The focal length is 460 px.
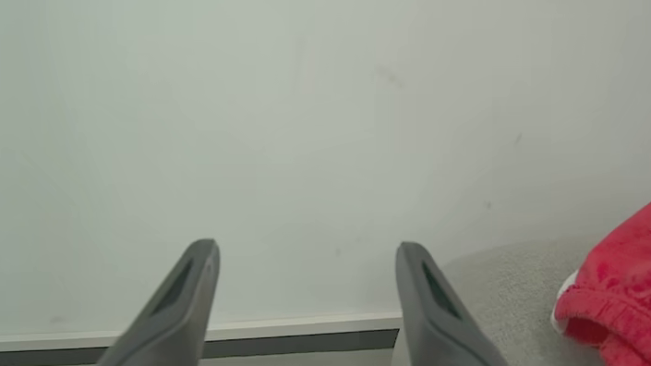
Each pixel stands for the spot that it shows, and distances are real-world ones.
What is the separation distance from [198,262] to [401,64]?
0.481m

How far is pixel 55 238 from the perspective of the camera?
25.18 inches

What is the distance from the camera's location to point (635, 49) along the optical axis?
526mm

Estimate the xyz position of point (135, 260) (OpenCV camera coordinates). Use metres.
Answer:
(-0.282, 0.113, 0.653)

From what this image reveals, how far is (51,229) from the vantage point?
0.633 metres

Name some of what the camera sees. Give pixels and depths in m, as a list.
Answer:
- seat (517, 293): 0.313 m

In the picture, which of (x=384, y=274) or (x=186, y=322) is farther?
(x=384, y=274)

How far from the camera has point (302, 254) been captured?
0.646 metres

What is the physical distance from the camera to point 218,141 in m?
0.577

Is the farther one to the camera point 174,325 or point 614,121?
point 614,121

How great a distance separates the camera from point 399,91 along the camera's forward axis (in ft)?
1.807

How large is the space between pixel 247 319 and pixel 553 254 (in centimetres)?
49.0

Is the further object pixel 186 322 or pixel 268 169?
pixel 268 169

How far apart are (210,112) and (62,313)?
1.411 ft

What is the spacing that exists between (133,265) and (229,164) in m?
0.229

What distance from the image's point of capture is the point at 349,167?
591 millimetres

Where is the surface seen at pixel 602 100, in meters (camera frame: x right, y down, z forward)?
(0.328, -0.098, 0.550)

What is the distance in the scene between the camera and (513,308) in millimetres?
301
